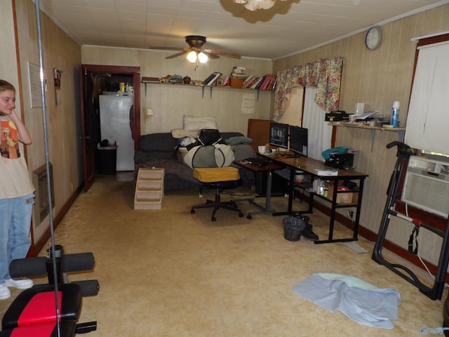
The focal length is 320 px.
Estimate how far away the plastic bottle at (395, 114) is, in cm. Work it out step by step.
Endpoints: (395, 100), (394, 127)
Real span ~ 26.3 cm
Apparent span = sqrt((395 - 394)**2 + (127 - 100)**2) = 27 px
Depth = focal length * real span / apparent span = 320 * 26.3 / 27 = 311.7 cm
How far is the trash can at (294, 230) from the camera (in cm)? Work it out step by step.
Endpoints: (293, 216), (293, 241)
Real span ~ 28.7 cm
Apparent span = 241 - 216 = 25 px
Depth = focal length * real span / apparent span = 320 * 28.7 / 25 = 367.4 cm
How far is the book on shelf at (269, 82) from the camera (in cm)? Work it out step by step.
Endpoints: (272, 74), (268, 90)
Real span ~ 32.0 cm
Apparent span = sqrt((272 - 268)**2 + (90 - 74)**2) = 16 px
Depth = focal length * real span / apparent span = 320 * 32.0 / 16 = 640.0 cm
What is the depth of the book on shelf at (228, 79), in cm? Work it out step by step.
Endpoints: (230, 71), (227, 86)
Real span ~ 28.6 cm
Apparent span = sqrt((230 - 227)**2 + (86 - 71)**2) = 15 px
Depth = focal length * real span / apparent span = 320 * 28.6 / 15 = 610.1 cm
